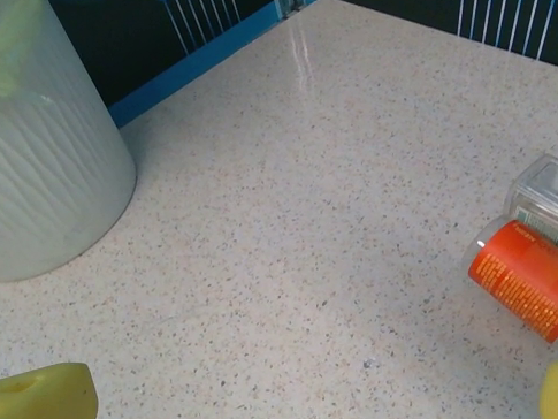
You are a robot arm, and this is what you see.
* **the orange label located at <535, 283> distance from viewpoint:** 295 mm
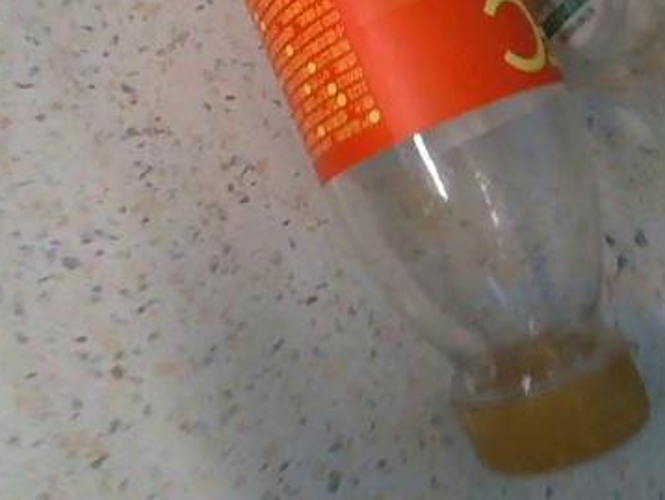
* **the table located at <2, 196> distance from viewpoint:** 176 mm
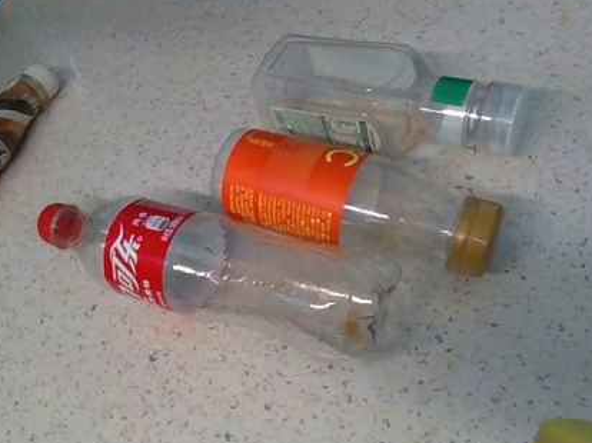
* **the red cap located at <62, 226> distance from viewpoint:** 363 mm
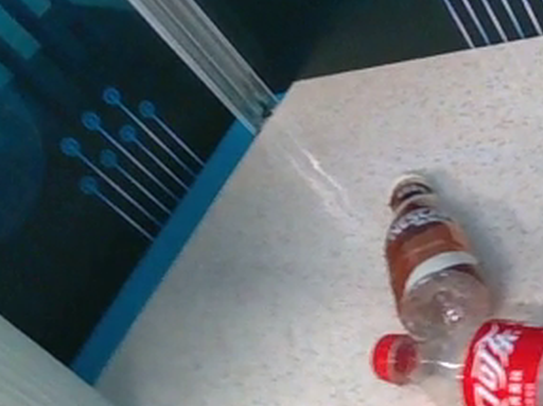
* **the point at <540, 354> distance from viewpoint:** 347 mm
